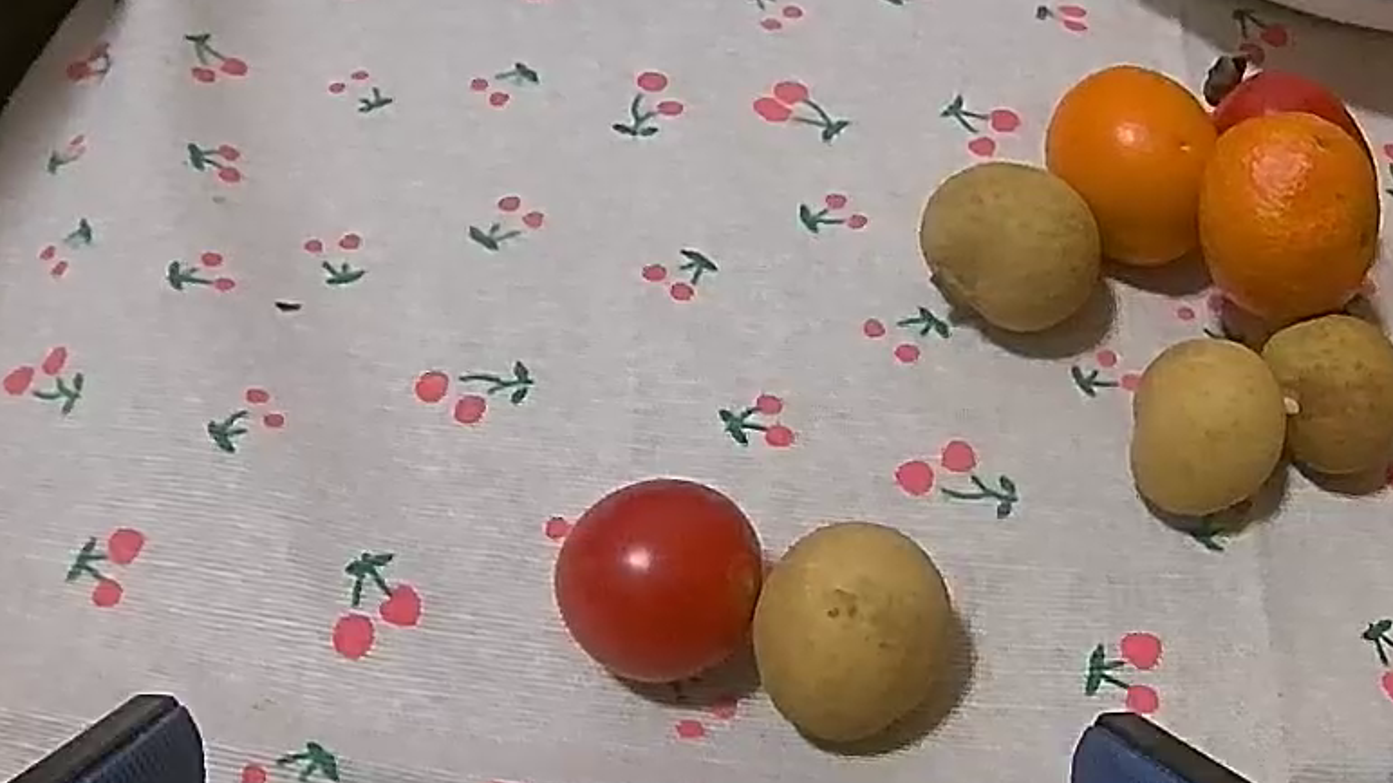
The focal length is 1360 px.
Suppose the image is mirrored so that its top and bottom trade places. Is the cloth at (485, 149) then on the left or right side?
left

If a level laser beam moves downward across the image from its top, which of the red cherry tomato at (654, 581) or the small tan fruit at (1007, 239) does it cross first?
the small tan fruit

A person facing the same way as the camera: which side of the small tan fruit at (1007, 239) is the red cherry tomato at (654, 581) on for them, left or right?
left

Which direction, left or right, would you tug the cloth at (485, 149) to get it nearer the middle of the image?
right

